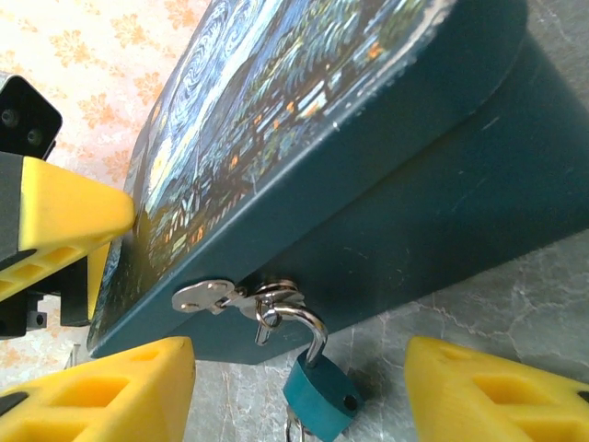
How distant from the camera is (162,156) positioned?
0.136m

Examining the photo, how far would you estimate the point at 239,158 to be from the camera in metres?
0.075

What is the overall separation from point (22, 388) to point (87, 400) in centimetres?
1.2

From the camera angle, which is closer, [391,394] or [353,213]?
[353,213]

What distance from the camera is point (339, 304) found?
0.381 feet

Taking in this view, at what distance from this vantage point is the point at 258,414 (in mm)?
163

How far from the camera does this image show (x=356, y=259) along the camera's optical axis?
0.092 meters

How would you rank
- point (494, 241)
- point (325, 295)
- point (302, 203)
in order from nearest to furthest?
point (302, 203)
point (494, 241)
point (325, 295)

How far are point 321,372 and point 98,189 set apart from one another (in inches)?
4.14

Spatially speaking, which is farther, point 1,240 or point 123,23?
point 123,23

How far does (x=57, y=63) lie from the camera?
54.6cm

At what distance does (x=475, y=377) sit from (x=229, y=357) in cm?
11.0

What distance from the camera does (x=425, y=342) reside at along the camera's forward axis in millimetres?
84

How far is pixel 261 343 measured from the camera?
11.6cm

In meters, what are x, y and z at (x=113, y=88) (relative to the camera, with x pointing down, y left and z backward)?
(-0.213, 0.305, -0.590)

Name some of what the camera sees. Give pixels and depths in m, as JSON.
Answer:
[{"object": "metal hasp", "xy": [207, 296], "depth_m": 0.091}, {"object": "padlock", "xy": [322, 398], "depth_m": 0.108}]

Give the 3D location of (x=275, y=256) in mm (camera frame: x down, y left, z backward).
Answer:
(9, 6, -88)

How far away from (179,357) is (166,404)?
0.034ft
